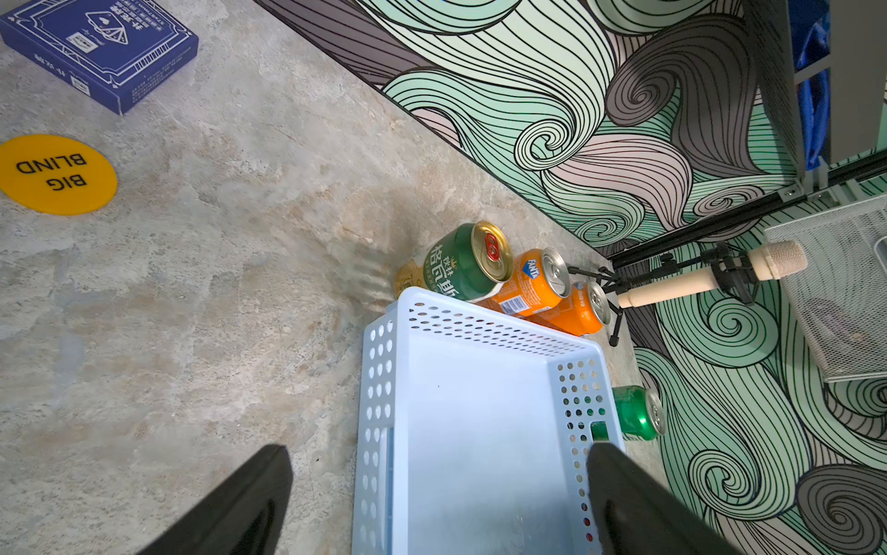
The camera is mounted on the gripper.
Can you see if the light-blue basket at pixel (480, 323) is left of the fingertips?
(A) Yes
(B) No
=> (B)
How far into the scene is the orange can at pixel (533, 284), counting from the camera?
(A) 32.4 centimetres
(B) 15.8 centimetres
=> (A)
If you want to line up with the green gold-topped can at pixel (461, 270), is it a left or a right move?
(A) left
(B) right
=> (B)
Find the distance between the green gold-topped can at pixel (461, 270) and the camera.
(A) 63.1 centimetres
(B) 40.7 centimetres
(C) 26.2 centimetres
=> (C)
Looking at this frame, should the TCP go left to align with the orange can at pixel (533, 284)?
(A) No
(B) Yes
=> (A)
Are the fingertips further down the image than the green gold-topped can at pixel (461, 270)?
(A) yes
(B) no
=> (A)
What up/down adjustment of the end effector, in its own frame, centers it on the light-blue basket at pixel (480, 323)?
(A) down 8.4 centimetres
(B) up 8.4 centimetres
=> (A)
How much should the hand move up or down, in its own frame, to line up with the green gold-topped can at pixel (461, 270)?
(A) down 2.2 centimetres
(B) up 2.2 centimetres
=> (A)
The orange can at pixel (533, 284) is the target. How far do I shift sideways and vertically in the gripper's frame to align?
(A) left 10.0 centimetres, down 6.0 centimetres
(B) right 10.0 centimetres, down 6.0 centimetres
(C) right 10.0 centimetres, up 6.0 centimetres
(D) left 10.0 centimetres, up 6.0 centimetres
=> (B)
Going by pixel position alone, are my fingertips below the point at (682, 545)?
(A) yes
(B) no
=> (B)
